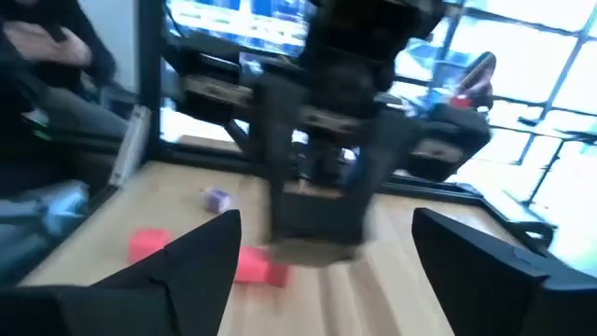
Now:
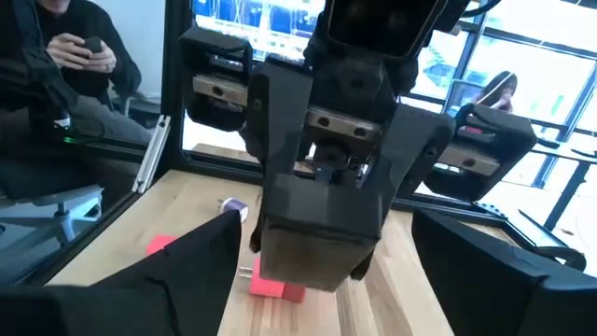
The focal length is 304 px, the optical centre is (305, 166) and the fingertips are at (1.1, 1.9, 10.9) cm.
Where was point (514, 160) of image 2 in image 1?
[473, 150]
